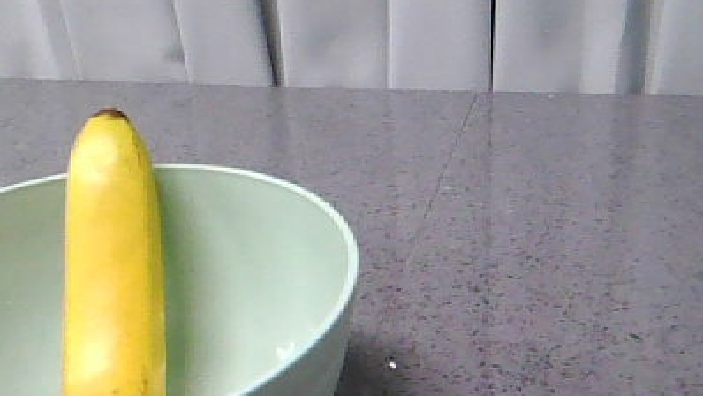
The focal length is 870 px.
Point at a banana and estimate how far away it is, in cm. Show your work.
Position in the image: (113, 377)
Edge pixels: (66, 280), (163, 280)
Size in the image = 163 - 66 = 97 px
True size ~ 3.8 cm
Distance from the camera = focal length * true size / size in the image = 870 * 3.8 / 97 = 34.1 cm
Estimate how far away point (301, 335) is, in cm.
36.4
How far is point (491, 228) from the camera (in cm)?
52.4
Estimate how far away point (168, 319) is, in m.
0.399
